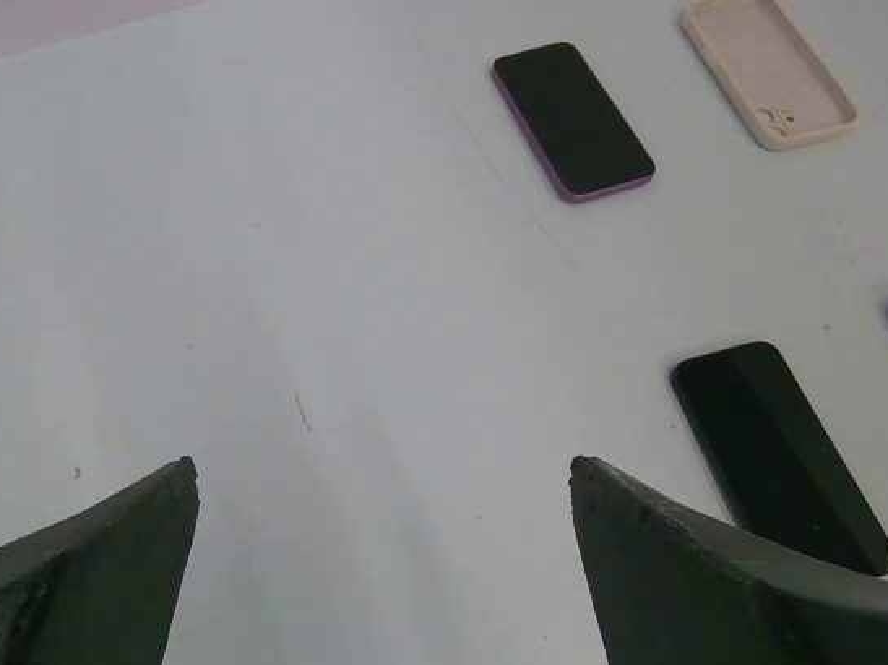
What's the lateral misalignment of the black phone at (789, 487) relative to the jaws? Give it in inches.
8.8 inches to the right.
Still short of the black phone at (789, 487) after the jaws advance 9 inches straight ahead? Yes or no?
No.
